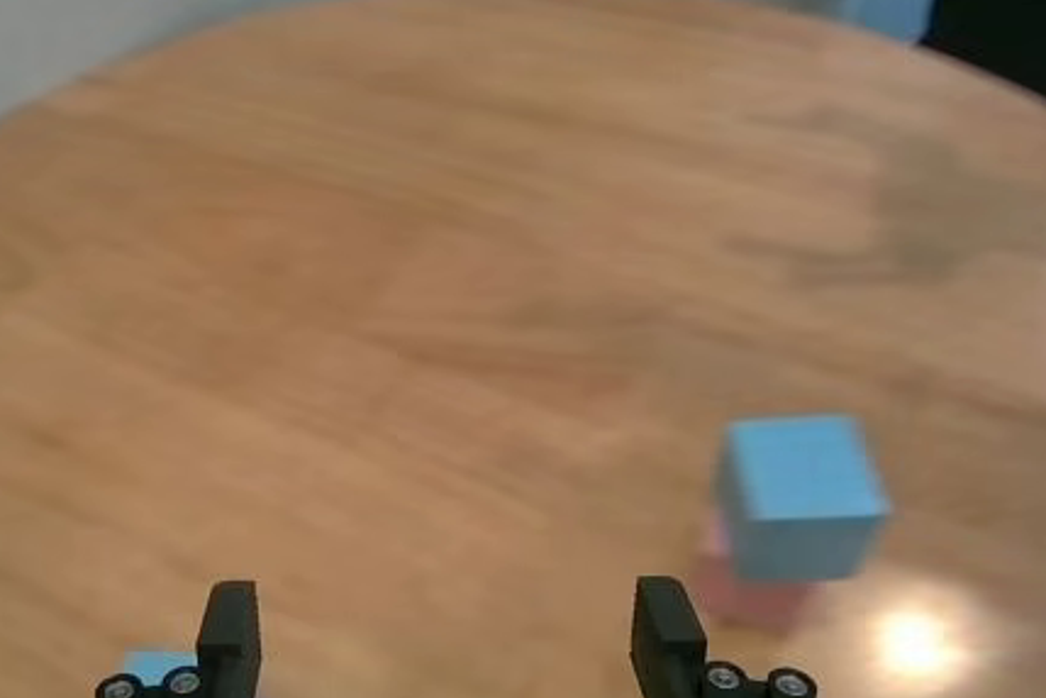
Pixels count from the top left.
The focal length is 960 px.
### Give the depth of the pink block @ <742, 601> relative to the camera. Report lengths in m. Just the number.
0.259

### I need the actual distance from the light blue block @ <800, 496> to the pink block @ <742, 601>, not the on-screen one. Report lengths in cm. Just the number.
4.7

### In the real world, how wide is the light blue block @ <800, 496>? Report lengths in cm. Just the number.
3.9

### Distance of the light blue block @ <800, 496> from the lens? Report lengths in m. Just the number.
0.226

